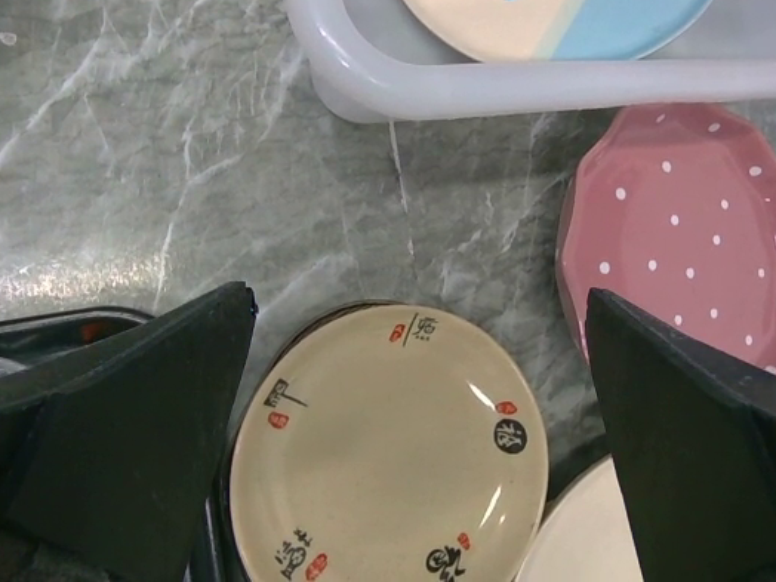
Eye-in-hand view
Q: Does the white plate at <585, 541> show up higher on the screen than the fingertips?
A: No
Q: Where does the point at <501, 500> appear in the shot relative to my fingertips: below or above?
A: Below
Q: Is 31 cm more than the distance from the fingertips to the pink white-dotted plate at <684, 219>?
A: Yes
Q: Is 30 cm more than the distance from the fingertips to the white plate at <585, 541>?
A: Yes
